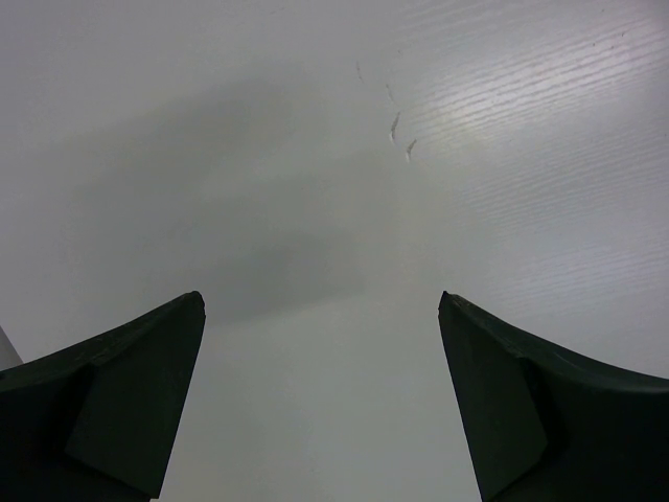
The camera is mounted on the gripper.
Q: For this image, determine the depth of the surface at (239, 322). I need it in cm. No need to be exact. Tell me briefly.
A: The depth of the surface at (239, 322) is 31 centimetres.
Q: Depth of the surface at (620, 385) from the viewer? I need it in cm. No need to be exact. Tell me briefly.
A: Relative to the camera, the surface at (620, 385) sits at a depth of 6 centimetres.
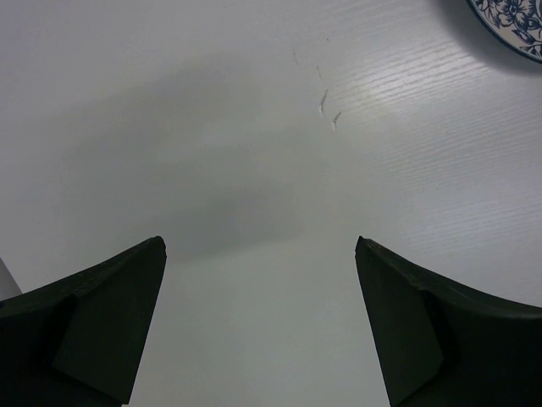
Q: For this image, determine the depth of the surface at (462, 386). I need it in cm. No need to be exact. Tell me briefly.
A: The depth of the surface at (462, 386) is 7 centimetres.
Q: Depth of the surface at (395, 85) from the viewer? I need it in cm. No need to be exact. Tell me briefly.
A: Relative to the camera, the surface at (395, 85) sits at a depth of 25 centimetres.
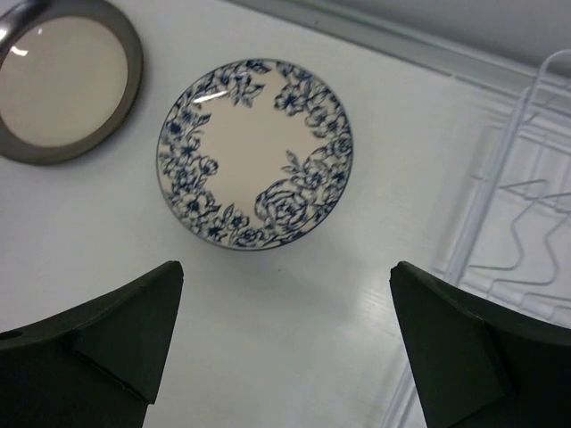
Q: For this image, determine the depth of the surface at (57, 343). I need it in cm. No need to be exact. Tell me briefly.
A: The depth of the surface at (57, 343) is 7 centimetres.
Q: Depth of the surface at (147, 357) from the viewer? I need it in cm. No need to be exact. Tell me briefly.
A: Relative to the camera, the surface at (147, 357) sits at a depth of 11 centimetres.
